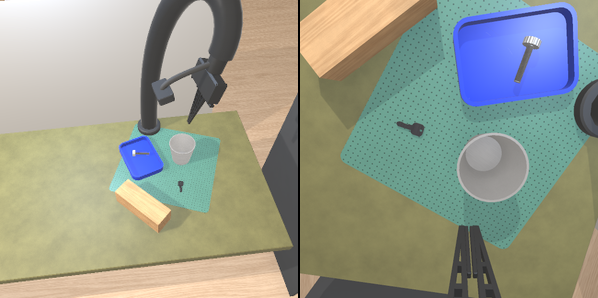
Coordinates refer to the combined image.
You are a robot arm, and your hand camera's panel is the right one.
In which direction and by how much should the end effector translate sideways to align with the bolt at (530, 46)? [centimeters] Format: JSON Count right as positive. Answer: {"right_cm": 9.4}
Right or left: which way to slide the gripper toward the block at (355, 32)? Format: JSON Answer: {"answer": "left"}
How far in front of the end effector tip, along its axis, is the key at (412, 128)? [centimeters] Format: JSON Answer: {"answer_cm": 22.6}
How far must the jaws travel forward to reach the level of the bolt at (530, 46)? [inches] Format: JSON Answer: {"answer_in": 9.7}
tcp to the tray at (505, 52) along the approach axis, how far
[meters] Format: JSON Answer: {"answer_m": 0.259}
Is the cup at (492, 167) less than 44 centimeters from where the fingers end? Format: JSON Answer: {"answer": true}
